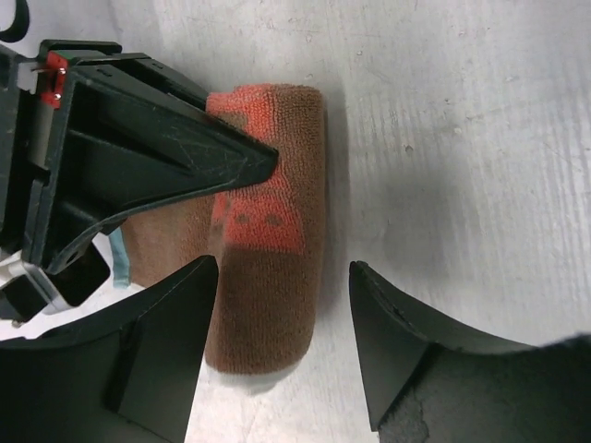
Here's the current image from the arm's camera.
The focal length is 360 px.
[INFO] distance from the spot at pixel x=502, y=262 to the spot at pixel x=391, y=170 (cm): 6.2
[INFO] the spot at pixel x=316, y=98 depth (from camera) (cm): 15.7
[INFO] measured distance the spot at pixel x=49, y=129 to the spot at pixel x=386, y=377 (cm): 14.7
[INFO] the spot at pixel x=421, y=185 distance from the spot at pixel x=566, y=316 (cm): 7.9
[INFO] deeper of the spot at pixel x=49, y=129 and the spot at pixel x=386, y=377: spot at pixel x=49, y=129
